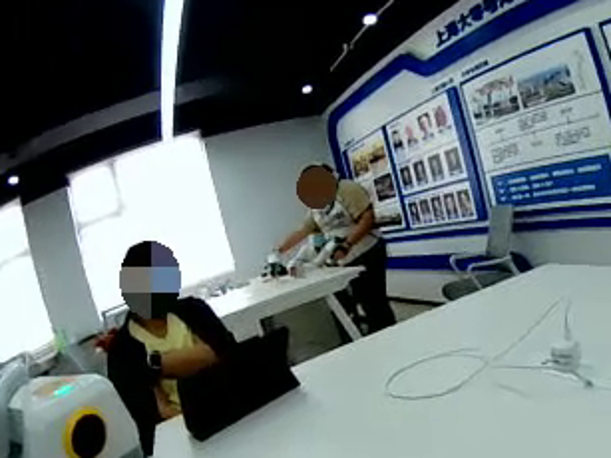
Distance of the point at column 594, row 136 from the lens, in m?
That's 1.969 m.

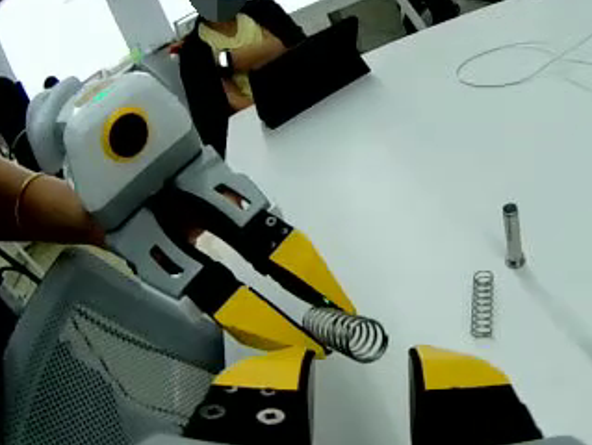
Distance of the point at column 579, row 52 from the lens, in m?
That's 0.443 m.

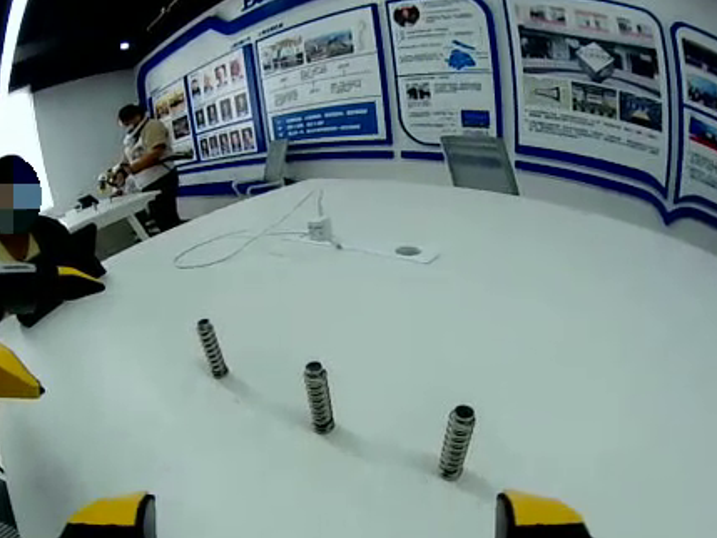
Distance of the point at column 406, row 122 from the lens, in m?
That's 2.250 m.

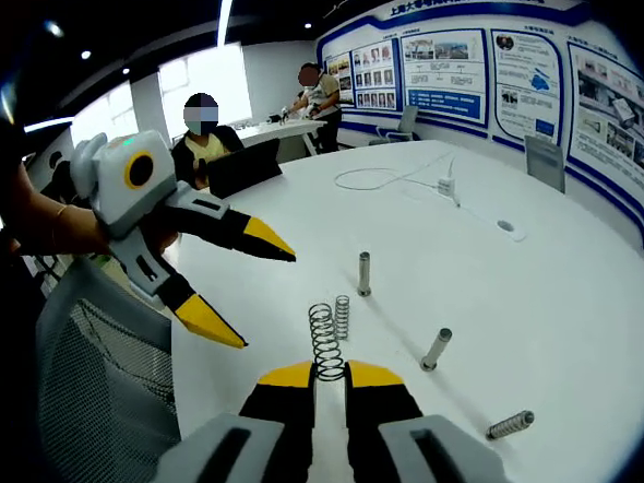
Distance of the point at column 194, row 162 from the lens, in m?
That's 1.013 m.

